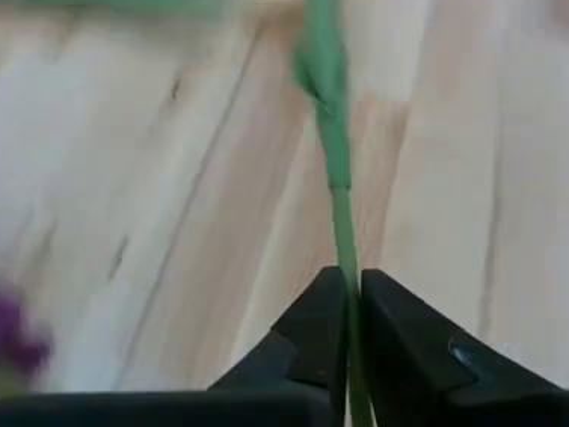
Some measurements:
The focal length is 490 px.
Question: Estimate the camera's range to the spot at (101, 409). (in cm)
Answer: 3.6cm

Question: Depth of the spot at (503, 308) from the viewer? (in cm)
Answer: 18.8cm

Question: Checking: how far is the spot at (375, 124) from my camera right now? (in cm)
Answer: 21.9cm

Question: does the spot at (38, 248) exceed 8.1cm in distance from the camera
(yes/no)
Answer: yes

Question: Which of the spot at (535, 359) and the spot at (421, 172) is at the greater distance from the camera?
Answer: the spot at (421, 172)

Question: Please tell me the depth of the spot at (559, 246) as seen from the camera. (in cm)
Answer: 20.2cm

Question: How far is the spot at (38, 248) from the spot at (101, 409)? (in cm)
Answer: 16.4cm

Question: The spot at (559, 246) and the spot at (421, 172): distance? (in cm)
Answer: 6.6cm

